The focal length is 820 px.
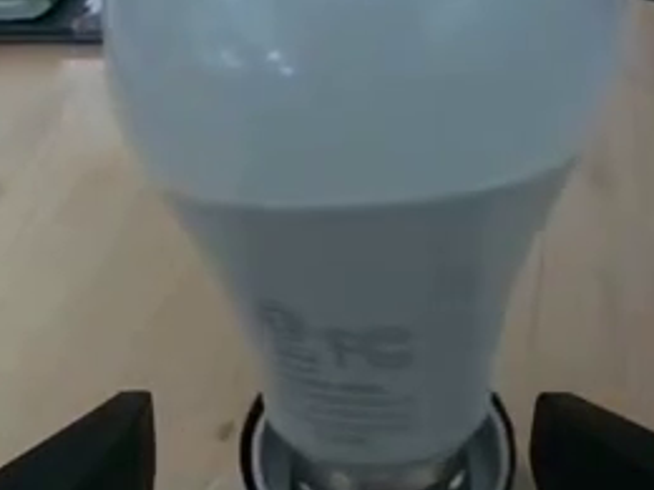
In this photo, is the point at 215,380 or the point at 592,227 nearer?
the point at 215,380

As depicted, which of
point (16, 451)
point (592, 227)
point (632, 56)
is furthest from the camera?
point (632, 56)

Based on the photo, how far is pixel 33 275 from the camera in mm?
271

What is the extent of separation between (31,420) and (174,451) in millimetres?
45

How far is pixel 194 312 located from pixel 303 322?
170 millimetres

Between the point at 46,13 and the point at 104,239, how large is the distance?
0.167 m

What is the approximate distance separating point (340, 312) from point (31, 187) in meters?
0.252

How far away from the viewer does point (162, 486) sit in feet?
0.678

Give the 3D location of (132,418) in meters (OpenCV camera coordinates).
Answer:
(-0.023, 0.020, 0.093)

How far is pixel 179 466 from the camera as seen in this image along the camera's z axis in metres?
0.211

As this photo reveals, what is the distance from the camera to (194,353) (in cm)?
24.0

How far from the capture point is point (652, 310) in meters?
0.238

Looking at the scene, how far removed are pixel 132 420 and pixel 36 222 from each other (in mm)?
218

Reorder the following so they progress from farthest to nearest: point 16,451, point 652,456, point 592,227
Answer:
point 592,227 > point 16,451 > point 652,456

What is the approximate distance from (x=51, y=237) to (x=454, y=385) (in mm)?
219

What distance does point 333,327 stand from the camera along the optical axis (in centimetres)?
8.6

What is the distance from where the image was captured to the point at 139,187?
0.301 metres

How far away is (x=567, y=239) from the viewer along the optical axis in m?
0.262

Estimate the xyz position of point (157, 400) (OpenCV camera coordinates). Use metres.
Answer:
(-0.049, 0.045, 0.228)

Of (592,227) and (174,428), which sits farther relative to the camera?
(592,227)

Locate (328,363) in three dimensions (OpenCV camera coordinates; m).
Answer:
(0.000, 0.013, 0.091)

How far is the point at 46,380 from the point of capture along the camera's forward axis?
0.775ft

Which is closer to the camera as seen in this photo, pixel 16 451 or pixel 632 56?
pixel 16 451
